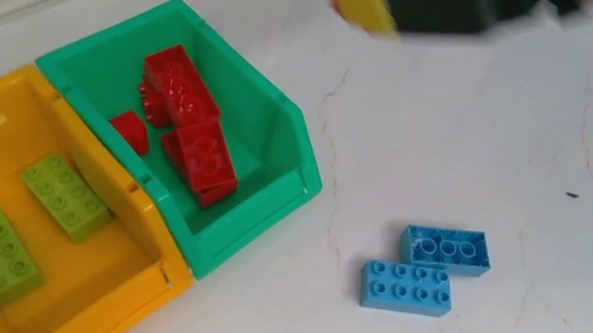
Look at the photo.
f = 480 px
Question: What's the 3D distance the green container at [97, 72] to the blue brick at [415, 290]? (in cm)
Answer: About 28.4 cm

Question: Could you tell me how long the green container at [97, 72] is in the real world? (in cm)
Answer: About 18.4 cm

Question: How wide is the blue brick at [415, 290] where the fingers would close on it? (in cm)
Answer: About 3.5 cm

